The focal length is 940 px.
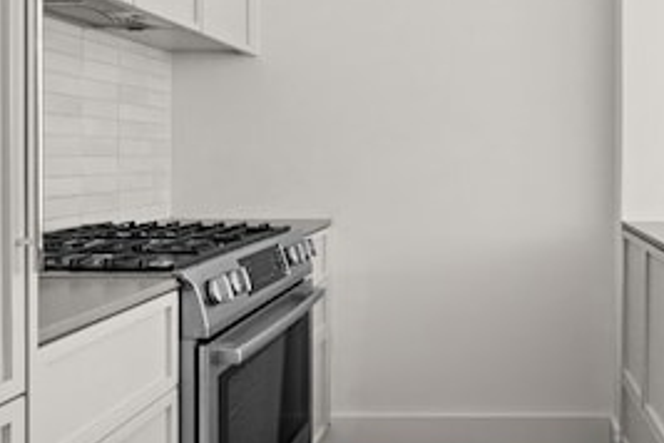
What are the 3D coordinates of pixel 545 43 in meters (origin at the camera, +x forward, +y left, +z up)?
(3.54, -0.82, 0.69)

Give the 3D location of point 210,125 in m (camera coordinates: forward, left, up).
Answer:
(3.76, 0.45, 0.37)

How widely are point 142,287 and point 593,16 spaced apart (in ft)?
7.64

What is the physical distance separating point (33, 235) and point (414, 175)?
7.78 ft

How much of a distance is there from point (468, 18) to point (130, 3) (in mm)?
1533

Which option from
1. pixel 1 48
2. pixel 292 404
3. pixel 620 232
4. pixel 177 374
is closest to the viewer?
pixel 1 48

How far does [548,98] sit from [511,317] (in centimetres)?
87

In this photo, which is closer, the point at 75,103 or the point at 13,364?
the point at 13,364

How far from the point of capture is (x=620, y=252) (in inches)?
134

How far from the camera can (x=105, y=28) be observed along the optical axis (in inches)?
122

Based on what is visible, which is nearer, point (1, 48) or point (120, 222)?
point (1, 48)

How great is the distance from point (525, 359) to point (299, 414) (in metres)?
1.13

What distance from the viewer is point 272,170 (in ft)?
12.3

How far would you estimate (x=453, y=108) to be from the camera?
3618 millimetres

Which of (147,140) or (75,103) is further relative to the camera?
(147,140)

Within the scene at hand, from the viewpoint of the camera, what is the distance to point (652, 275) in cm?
277

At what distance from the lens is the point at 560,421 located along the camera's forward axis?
3.58 metres

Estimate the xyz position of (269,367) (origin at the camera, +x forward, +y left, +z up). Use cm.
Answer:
(250, 15, -37)

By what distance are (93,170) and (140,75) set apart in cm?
51

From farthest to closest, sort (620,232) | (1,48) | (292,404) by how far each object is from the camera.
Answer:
(620,232) > (292,404) > (1,48)

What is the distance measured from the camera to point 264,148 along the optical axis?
373 cm

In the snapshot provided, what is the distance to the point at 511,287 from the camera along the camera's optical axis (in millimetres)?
3623

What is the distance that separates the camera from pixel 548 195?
3579 mm
